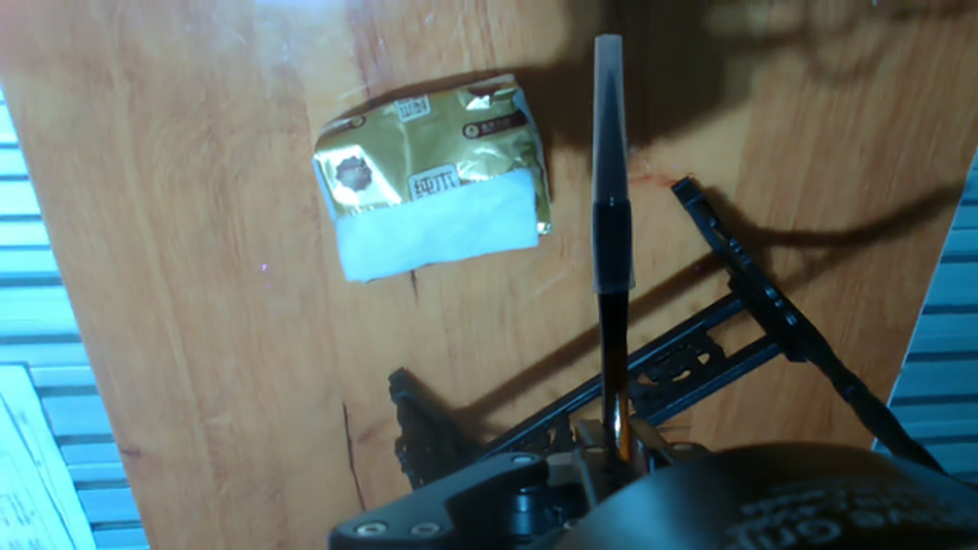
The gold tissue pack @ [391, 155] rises 2.5 in from the table.
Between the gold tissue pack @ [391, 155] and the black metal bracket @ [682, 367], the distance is 8.2 in.
